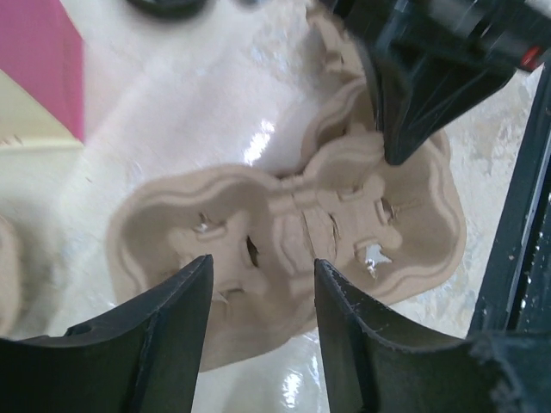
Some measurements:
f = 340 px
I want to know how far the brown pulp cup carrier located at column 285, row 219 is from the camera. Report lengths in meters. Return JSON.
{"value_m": 0.191}
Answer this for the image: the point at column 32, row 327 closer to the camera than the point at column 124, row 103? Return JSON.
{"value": true}
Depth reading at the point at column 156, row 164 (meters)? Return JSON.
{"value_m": 0.294}
